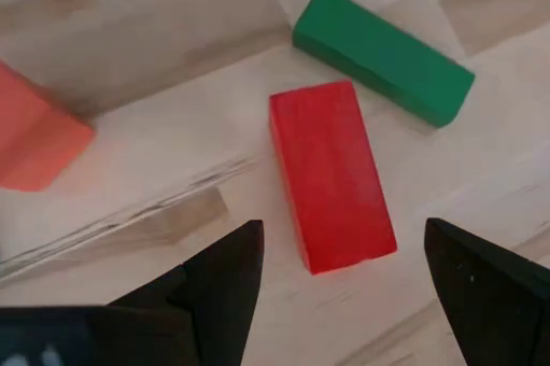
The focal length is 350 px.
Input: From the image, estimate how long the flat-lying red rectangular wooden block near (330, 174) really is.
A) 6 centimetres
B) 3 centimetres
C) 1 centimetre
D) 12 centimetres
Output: A
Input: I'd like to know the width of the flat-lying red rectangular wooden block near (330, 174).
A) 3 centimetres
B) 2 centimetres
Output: A
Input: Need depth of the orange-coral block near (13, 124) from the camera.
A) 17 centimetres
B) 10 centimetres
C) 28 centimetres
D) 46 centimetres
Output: B
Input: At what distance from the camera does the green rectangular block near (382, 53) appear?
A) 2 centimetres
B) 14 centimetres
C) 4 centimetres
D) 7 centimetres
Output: B
